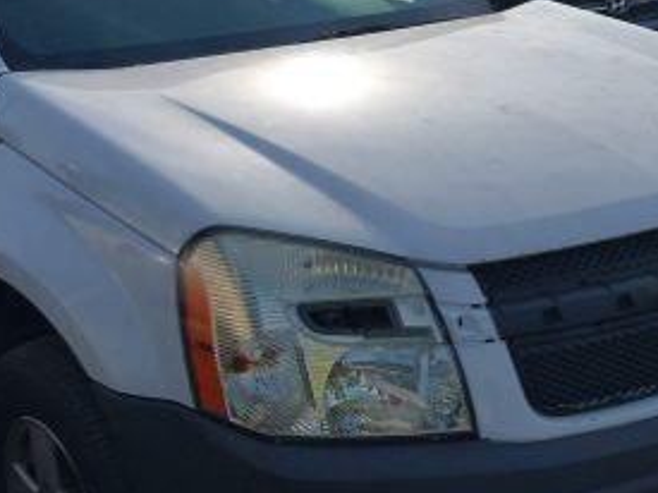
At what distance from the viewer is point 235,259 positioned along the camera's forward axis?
85.6 inches

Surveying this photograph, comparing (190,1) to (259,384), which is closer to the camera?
(259,384)

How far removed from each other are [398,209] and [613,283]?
0.41 metres

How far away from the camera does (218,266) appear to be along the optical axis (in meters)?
2.17

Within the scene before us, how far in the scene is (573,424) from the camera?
219 cm

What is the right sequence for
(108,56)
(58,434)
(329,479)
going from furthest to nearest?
(108,56)
(58,434)
(329,479)

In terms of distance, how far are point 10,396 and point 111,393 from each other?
0.44 metres

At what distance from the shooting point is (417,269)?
7.07 feet

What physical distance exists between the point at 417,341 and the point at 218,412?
14.2 inches

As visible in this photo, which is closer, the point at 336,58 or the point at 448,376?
the point at 448,376

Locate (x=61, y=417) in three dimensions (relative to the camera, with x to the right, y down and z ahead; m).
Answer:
(-0.52, 0.33, 2.47)

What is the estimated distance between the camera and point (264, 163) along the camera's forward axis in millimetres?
2361

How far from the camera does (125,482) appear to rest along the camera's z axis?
235 centimetres

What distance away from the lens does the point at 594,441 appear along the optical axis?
2178 millimetres

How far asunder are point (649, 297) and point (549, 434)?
1.07 feet

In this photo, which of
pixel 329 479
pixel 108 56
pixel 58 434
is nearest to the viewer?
pixel 329 479

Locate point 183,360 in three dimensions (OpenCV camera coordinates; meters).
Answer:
(-0.25, 0.20, 2.18)

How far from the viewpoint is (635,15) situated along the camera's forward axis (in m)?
7.03

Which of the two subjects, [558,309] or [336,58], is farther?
[336,58]

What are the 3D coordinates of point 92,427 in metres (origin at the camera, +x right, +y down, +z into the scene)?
(-0.45, 0.34, 2.40)

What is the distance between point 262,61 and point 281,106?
0.39 metres

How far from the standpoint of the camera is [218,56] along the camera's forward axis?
3.02 meters

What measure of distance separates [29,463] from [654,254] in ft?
4.71
